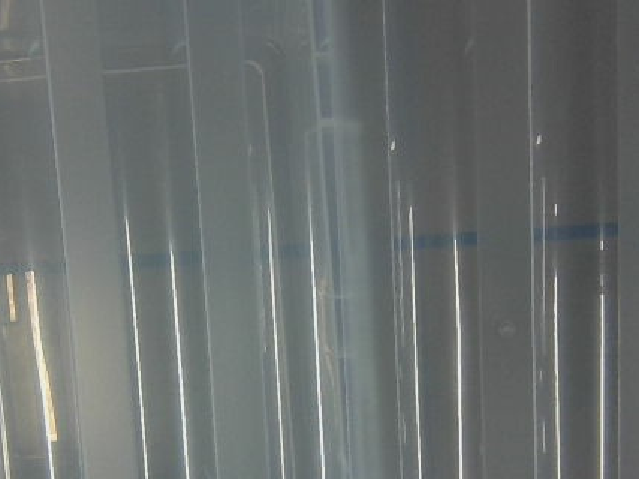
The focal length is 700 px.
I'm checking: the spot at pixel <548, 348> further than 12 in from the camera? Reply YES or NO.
YES.
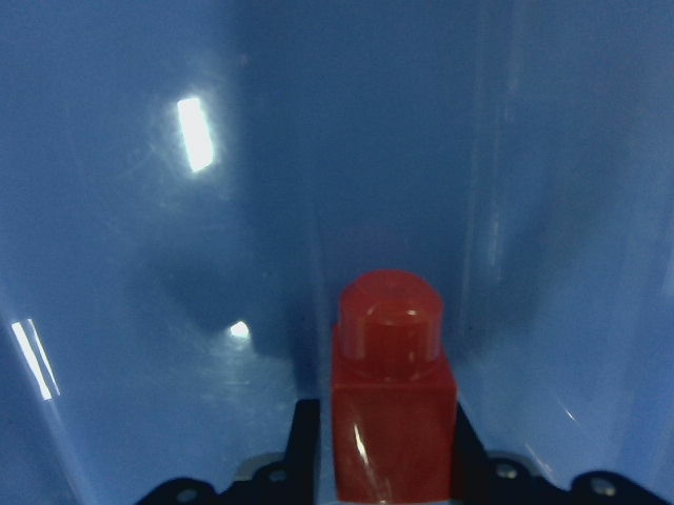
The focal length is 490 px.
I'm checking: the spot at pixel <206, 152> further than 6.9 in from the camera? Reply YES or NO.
NO.
